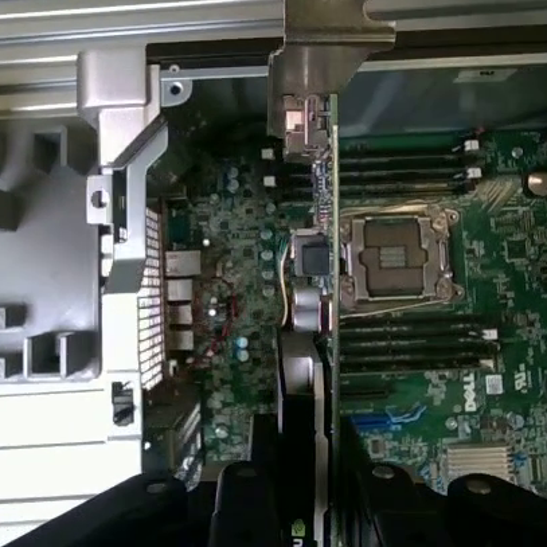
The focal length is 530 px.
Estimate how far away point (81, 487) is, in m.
0.400
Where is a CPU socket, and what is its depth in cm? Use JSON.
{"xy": [397, 254], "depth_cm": 38.7}
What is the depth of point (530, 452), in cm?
37.2
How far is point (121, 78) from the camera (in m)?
0.250
